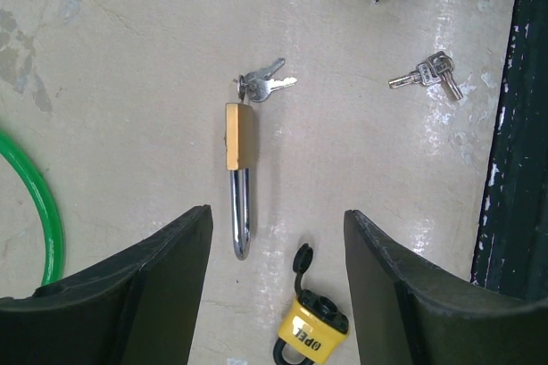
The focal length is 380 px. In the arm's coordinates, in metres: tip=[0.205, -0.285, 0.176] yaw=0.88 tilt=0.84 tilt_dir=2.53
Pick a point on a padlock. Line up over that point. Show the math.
Padlock: at (313, 331)
Where the gripper would land: (302, 182)
Gap right in the image ≈ 0.012 m
Gap up in the image ≈ -0.110 m
Image right, in the arm's axes = (cos(yaw), sin(yaw)) = (cos(0.88), sin(0.88)) = (0.637, 0.771)
Image up, in the arm's axes = (-sin(yaw), cos(yaw)) = (-0.771, 0.637)
Move = gap right × image right + gap up × image up = 0.012 × (0.637, 0.771) + (-0.110) × (-0.771, 0.637) = (0.092, -0.061) m
Target = tip + move = (0.205, -0.285) + (0.092, -0.061) = (0.297, -0.346) m
Distance to move = √(0.092² + (-0.061)²) = 0.110 m
Lined up before moving (within 0.02 m)? 0.110 ≥ 0.02, so no
